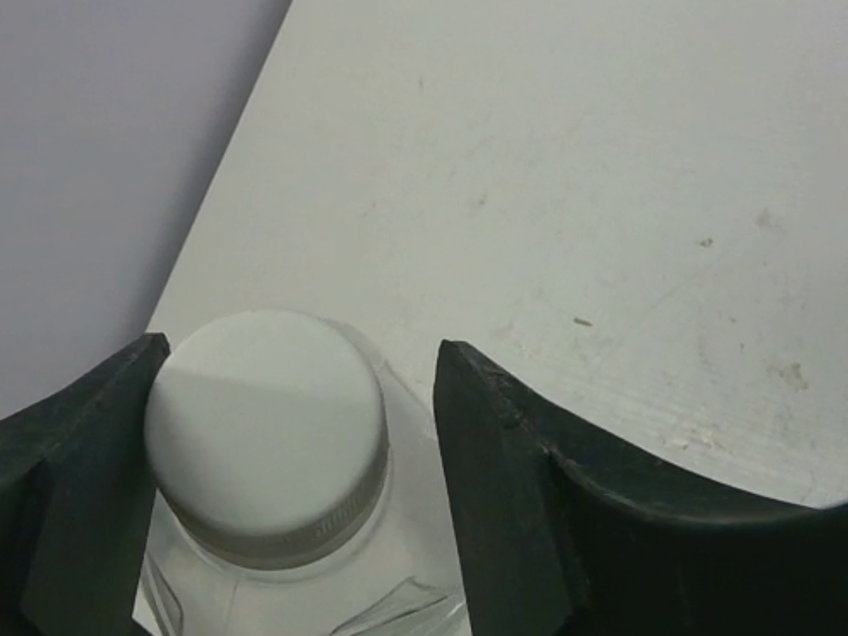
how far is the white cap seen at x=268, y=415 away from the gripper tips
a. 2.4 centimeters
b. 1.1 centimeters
a
